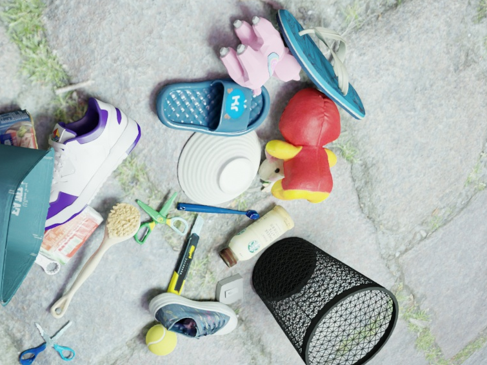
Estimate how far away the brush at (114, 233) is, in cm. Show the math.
Opposite edges: (131, 204), (61, 317)
Physical size parallel to the image plane: about 24.5 cm
Size in the image = sqrt((131 - 61)^2 + (317 - 204)^2) = 133 px
Focal length: about 590 px
Depth = focal length * physical size / size in the image = 590 * 24.5 / 133 = 108.7 cm
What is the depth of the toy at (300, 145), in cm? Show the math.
Opposite edges: (308, 87), (294, 200)
Physical size parallel to the image plane: about 21.2 cm
Size in the image = sqrt((308 - 294)^2 + (200 - 87)^2) = 114 px
Depth = focal length * physical size / size in the image = 590 * 21.2 / 114 = 109.7 cm
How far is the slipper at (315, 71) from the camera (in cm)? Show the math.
Opposite edges: (276, 14), (363, 118)
Physical size parallel to the image plane: about 24.2 cm
Size in the image = sqrt((363 - 276)^2 + (118 - 14)^2) = 136 px
Depth = focal length * physical size / size in the image = 590 * 24.2 / 136 = 105.0 cm
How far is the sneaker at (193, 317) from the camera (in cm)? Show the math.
Opposite edges: (148, 308), (236, 325)
Physical size parallel to the image plane: about 18.7 cm
Size in the image = sqrt((236 - 148)^2 + (325 - 308)^2) = 90 px
Depth = focal length * physical size / size in the image = 590 * 18.7 / 90 = 122.6 cm
